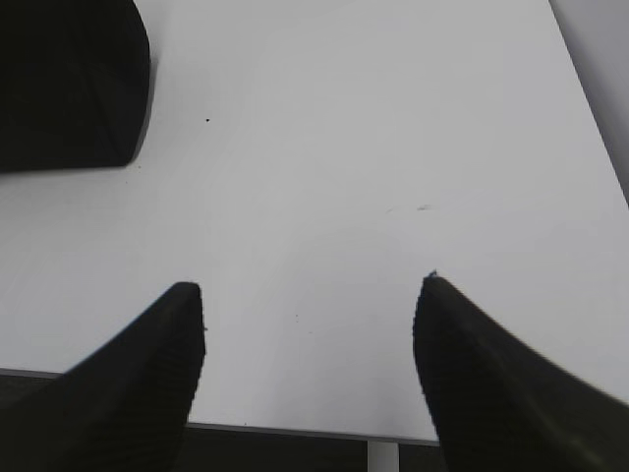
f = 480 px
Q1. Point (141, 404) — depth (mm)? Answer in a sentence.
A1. Measured from the camera, point (141, 404) is 80 mm away.

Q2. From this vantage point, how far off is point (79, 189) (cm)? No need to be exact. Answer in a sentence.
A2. The range from the camera to point (79, 189) is 41 cm.

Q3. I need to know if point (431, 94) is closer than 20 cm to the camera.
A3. No.

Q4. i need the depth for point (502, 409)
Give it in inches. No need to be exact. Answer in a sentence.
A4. The estimated depth of point (502, 409) from the camera is 3 in.

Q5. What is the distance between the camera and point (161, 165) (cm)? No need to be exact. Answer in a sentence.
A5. The z-distance from the camera to point (161, 165) is 43 cm.

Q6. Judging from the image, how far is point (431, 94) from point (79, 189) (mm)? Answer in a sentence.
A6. The distance of point (431, 94) from point (79, 189) is about 337 mm.

